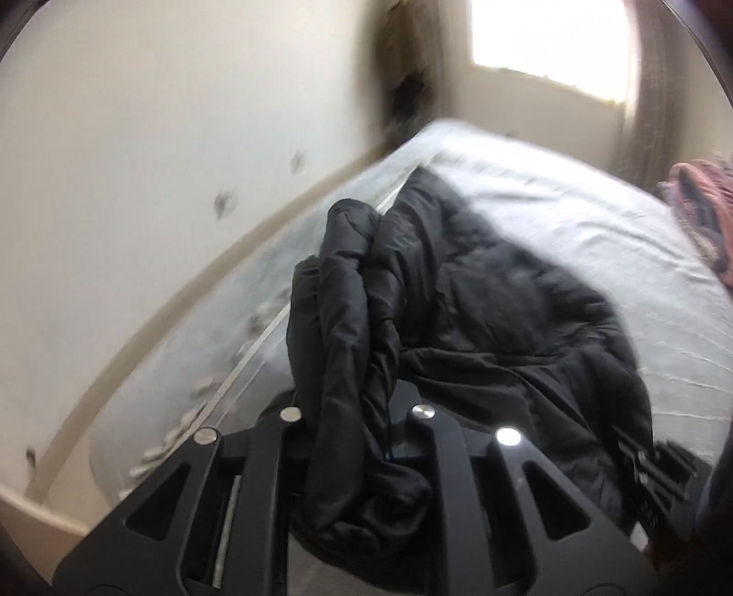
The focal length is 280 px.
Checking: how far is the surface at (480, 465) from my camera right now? Around 0.062 metres.
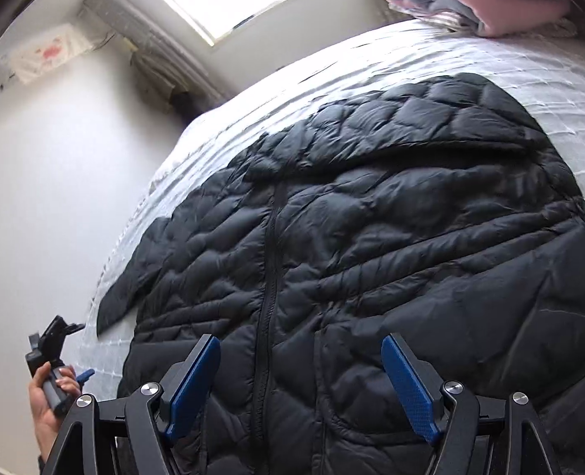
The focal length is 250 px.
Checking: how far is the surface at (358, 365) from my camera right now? Around 0.141 metres.
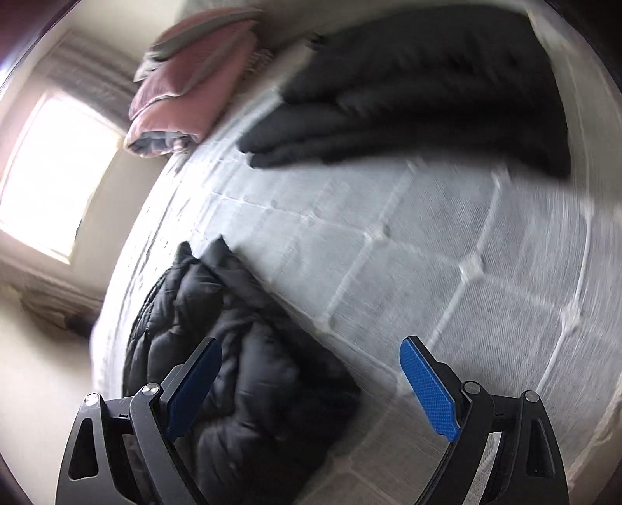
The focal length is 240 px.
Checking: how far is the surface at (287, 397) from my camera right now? Around 0.127 metres.
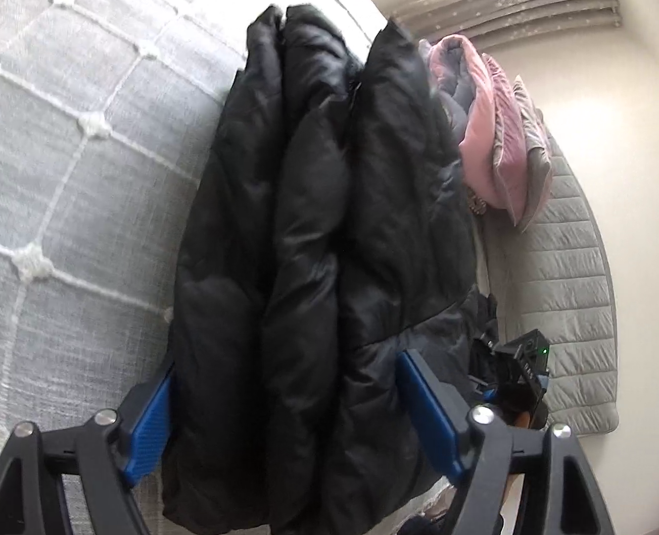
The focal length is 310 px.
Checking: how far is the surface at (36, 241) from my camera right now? Around 0.090 metres.
